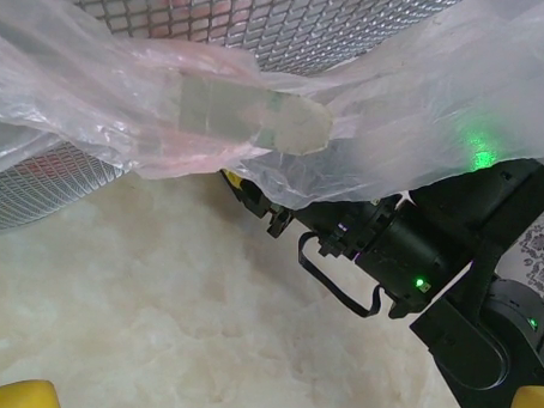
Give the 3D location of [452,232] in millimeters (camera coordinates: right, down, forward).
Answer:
(106, 17, 273)

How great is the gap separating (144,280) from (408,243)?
164 millimetres

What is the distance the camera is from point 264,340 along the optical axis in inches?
13.76

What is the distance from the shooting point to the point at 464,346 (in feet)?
0.844

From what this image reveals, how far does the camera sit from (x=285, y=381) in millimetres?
352

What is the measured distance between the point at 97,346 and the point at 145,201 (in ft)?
0.322

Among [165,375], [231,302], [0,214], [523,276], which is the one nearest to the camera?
[0,214]

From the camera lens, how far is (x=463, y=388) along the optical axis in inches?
10.69

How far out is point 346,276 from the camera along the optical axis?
1.500 ft

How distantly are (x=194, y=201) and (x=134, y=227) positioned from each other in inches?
2.23

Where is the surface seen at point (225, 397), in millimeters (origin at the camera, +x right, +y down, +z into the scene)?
(-31, 130, 307)

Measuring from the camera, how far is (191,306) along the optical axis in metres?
0.310

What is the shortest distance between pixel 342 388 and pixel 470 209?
214 millimetres

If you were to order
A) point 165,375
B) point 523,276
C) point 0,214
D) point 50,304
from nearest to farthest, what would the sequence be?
1. point 0,214
2. point 50,304
3. point 165,375
4. point 523,276

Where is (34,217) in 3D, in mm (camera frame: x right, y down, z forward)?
(-114, 6, 228)

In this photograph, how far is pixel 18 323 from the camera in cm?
23.1

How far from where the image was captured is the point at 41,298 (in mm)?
243

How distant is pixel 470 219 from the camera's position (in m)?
0.262

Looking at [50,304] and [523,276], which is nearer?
[50,304]

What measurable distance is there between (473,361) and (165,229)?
0.206 m

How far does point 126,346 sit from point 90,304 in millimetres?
32

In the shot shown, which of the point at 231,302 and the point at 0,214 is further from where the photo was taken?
the point at 231,302

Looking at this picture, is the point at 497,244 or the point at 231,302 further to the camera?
the point at 231,302
